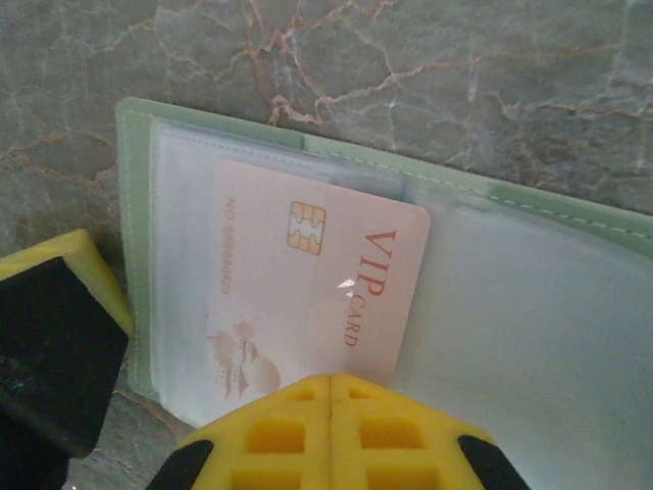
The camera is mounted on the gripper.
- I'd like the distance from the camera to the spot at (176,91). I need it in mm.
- 112 mm
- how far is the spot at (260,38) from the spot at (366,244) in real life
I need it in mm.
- 56 mm
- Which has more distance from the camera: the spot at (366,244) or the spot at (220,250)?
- the spot at (220,250)
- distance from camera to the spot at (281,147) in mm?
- 100 mm
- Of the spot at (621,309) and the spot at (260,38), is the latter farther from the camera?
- yes
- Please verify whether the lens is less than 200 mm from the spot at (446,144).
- yes
